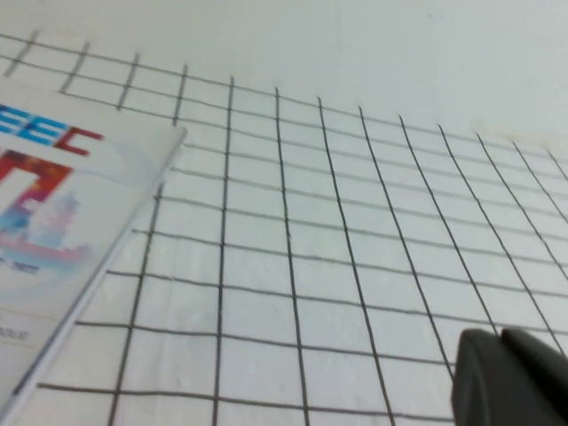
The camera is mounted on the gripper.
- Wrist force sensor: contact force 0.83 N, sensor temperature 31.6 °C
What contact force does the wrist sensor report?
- 0.83 N
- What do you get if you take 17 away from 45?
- Taking 17 away from 45 leaves 28.
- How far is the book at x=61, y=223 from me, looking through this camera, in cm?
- Approx. 32.6 centimetres
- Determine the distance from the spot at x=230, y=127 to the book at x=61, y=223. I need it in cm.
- Approx. 19.8 centimetres
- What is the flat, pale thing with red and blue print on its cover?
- A book or magazine
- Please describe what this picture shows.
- A pale printed item with red and blue markings lies on a white surface with a dark grid, and part of a dark gripper shows at the lower right.
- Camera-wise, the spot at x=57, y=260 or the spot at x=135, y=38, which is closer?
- The spot at x=57, y=260
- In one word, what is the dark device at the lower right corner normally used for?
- Gripping
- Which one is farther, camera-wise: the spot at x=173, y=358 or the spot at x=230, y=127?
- The spot at x=230, y=127
